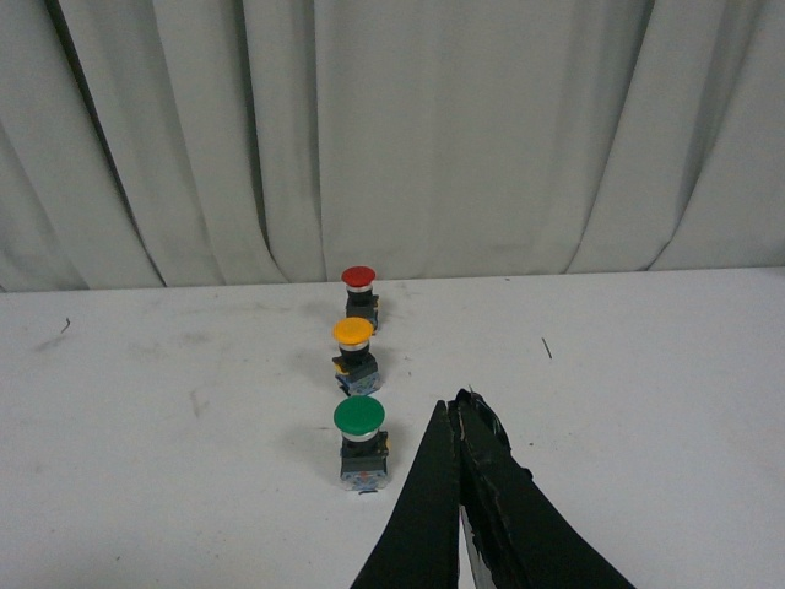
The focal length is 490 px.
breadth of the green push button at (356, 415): 37 mm.
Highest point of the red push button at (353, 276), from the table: 77 mm.
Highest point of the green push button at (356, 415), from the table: 81 mm.
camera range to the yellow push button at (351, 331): 455 mm.
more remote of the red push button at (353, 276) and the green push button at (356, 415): The red push button.
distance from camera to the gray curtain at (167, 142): 558 mm.
